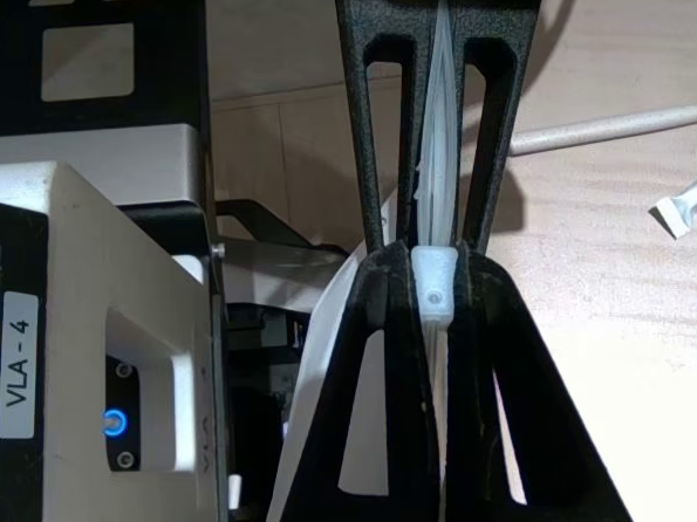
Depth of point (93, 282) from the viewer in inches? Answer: 10.3 in, roughly.
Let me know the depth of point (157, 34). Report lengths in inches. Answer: Estimated at 20.0 in.
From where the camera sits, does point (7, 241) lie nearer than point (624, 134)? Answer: Yes
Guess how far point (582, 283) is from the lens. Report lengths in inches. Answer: Roughly 13.4 in from the viewpoint.
